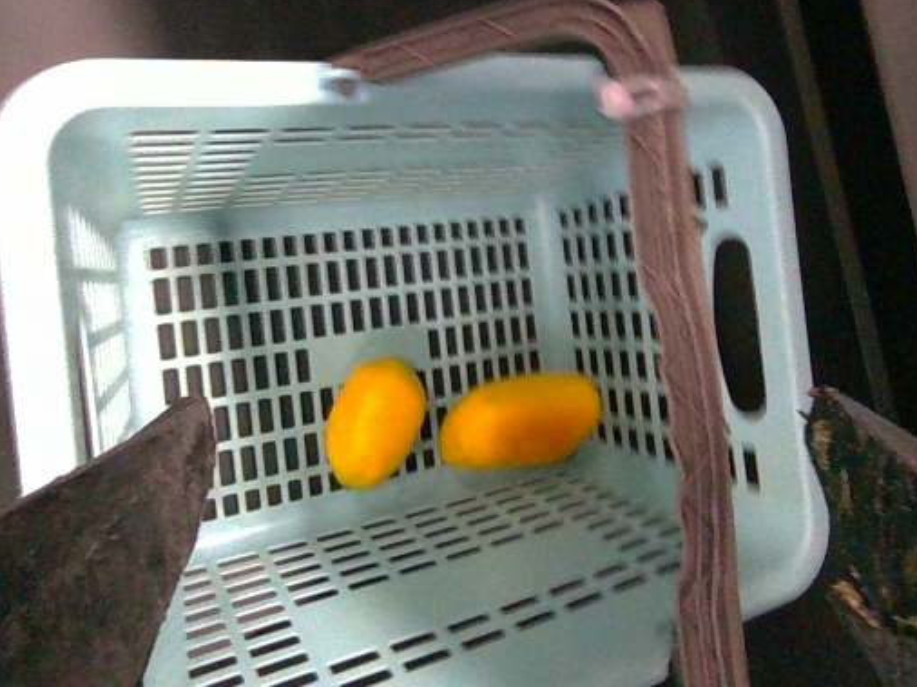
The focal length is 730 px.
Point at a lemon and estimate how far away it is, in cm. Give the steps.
Position in the image: (379, 410)
Edges: (346, 486), (401, 362)
Size in the image = √((401 − 346)² + (486 − 362)²) = 136 px
Physical size ≈ 8.2 cm
Distance from the camera = focal length × physical size / size in the image = 730 × 8.2 / 136 = 44.0 cm
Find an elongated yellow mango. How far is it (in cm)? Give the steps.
Position in the image: (531, 419)
Edges: (444, 420), (598, 420)
Size in the image = 598 − 444 = 154 px
Physical size ≈ 11.1 cm
Distance from the camera = focal length × physical size / size in the image = 730 × 11.1 / 154 = 52.6 cm
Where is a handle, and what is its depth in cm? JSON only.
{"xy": [627, 35], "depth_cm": 23.1}
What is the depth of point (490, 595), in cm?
37.8
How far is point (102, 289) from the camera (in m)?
0.347
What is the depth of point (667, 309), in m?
0.232
